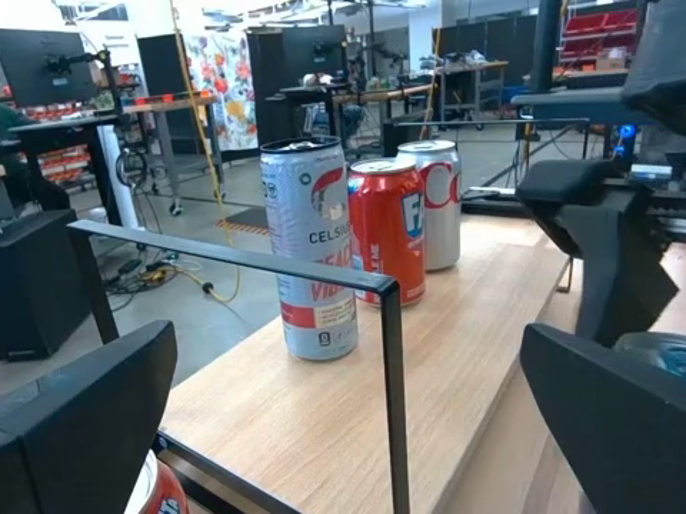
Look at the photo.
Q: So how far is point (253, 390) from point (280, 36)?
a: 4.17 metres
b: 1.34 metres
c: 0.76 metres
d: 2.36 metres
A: a
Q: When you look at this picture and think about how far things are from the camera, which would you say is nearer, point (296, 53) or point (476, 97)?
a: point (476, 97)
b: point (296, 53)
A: b
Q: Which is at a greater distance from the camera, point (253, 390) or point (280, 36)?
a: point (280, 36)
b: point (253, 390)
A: a
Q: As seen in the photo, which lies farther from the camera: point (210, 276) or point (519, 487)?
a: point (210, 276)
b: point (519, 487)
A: a
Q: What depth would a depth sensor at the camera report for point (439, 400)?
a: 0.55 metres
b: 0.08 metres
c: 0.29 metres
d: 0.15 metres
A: c
